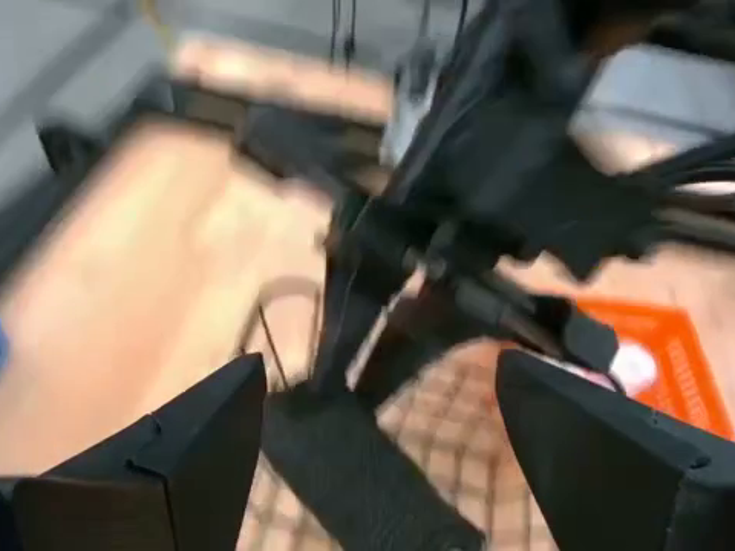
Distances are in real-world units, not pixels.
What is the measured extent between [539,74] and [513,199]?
47 millimetres

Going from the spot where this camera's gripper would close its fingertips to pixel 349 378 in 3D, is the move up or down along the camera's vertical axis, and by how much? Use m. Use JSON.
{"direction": "down", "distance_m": 0.025}

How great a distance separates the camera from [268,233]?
0.491m

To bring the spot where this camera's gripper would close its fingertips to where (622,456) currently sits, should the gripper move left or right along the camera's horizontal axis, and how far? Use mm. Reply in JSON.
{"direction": "right", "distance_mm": 32}

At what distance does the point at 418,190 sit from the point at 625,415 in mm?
125

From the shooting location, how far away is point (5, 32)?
208.9cm

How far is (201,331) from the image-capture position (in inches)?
16.37

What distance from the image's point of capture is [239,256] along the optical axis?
469 mm

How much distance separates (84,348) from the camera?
0.392m

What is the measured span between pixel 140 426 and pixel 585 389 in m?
0.071

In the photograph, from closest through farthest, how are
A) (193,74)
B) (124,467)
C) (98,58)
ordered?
(124,467) < (193,74) < (98,58)

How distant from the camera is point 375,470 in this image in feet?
0.625

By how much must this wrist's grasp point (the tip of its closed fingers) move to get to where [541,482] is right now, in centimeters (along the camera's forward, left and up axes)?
(-1.9, -2.8, -1.7)

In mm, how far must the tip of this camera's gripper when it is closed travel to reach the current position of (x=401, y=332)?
101

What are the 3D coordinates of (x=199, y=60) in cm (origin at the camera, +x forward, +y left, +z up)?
(65.1, 22.5, 28.8)

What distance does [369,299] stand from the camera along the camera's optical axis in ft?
0.641

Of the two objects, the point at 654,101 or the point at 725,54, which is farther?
the point at 654,101

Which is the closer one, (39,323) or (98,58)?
(39,323)

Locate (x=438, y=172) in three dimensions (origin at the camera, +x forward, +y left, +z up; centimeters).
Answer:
(18.4, -2.6, 3.8)

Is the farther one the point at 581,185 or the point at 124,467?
the point at 581,185

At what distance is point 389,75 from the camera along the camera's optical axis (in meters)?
0.673

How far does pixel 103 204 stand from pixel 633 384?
0.500 meters

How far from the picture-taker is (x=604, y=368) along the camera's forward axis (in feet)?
0.701

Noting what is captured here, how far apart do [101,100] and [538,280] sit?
1985 millimetres

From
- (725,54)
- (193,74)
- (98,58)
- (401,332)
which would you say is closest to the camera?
(401,332)

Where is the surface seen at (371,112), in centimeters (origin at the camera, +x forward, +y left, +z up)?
(62.2, -0.4, 20.4)

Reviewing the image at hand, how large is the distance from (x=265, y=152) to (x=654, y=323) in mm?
385
